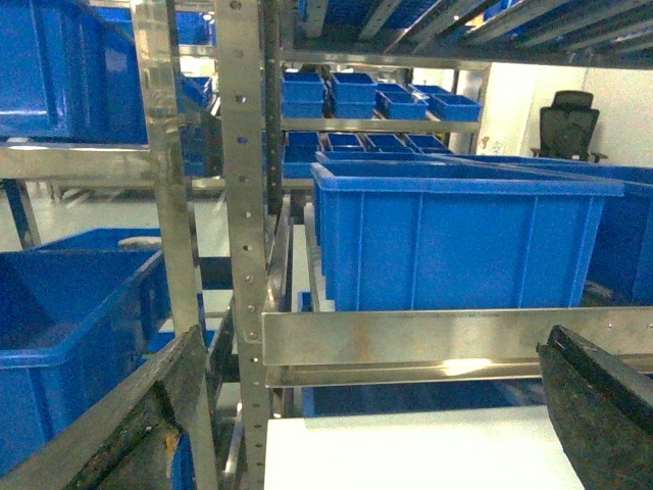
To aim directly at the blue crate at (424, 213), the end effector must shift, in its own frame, down.
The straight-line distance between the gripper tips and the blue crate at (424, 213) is 38.1 cm.
